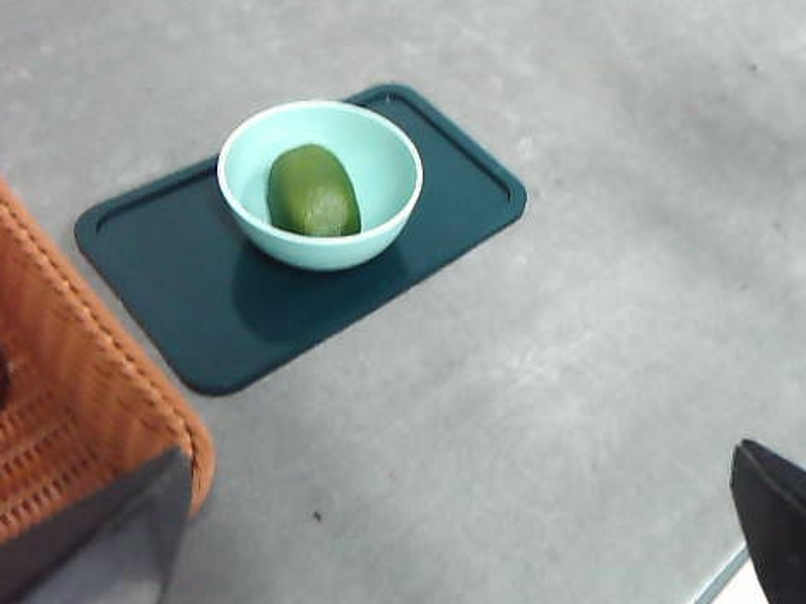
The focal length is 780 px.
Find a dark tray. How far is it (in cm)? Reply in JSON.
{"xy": [452, 177], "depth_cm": 56.1}
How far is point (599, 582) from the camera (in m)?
0.396
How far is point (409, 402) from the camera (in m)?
0.445
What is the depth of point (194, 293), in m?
0.469
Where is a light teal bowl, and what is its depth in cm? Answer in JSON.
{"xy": [248, 151], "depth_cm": 49.1}
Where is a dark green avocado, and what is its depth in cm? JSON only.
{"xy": [312, 192], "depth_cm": 46.6}
